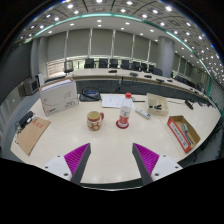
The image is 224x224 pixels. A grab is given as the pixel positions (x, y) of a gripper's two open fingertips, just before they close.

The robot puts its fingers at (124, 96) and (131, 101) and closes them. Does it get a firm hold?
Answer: Yes

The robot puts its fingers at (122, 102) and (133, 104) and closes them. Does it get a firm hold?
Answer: No

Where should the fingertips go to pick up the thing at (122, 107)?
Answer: [[123, 97], [133, 99]]

